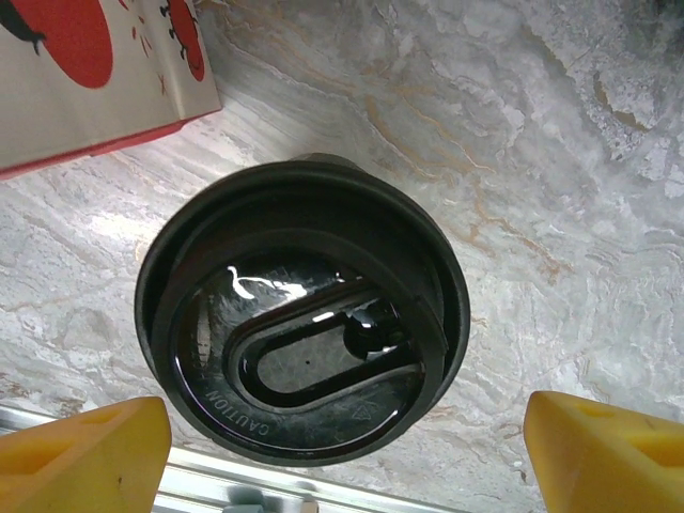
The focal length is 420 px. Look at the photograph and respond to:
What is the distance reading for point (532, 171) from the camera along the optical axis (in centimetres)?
20.5

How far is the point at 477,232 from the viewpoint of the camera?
21.7 centimetres

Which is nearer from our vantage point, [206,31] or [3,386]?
[206,31]

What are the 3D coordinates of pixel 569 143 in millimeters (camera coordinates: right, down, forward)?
(109, -55, 200)

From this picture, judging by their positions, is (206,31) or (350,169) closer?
(350,169)

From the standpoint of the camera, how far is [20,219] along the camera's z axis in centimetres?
21.4

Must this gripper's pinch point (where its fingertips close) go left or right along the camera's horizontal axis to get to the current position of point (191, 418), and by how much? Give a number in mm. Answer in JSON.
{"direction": "left", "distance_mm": 40}

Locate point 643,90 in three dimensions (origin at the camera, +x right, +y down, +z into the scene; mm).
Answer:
(138, -77, 190)

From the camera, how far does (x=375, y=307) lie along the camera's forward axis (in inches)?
3.71

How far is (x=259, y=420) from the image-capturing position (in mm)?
108

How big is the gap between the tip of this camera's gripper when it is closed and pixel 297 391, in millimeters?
16

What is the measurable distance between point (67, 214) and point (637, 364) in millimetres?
333

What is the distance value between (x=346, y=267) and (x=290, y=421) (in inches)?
1.84

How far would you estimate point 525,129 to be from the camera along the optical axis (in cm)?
19.7

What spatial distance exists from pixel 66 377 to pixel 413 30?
0.273m

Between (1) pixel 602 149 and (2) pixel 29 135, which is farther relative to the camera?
(1) pixel 602 149

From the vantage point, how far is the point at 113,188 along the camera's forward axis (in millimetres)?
208

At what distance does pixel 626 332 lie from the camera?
240 millimetres

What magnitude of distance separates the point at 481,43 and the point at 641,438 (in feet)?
0.555

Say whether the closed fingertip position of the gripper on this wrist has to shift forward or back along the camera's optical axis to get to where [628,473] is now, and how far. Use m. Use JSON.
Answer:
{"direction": "back", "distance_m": 0.032}

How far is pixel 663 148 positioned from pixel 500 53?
0.310ft

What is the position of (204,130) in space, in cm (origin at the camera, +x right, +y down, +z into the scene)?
(-6.6, -6.0, 19.7)

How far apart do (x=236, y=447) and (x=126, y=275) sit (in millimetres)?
152

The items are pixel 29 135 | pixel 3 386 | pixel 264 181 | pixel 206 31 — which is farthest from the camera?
pixel 3 386

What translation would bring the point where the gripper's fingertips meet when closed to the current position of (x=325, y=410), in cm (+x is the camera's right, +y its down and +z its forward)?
(-0.6, 0.4, 1.3)

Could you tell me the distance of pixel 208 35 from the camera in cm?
18.2

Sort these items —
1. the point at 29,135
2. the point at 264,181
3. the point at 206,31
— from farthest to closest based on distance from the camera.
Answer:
the point at 206,31
the point at 264,181
the point at 29,135
